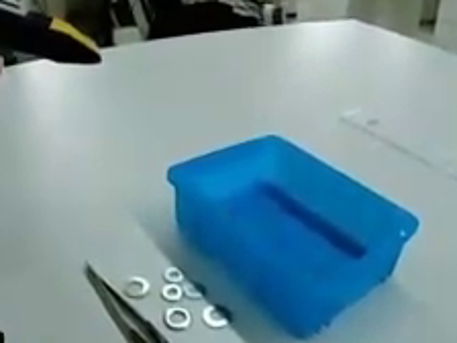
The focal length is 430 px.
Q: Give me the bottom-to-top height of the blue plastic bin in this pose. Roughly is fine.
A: 56 mm
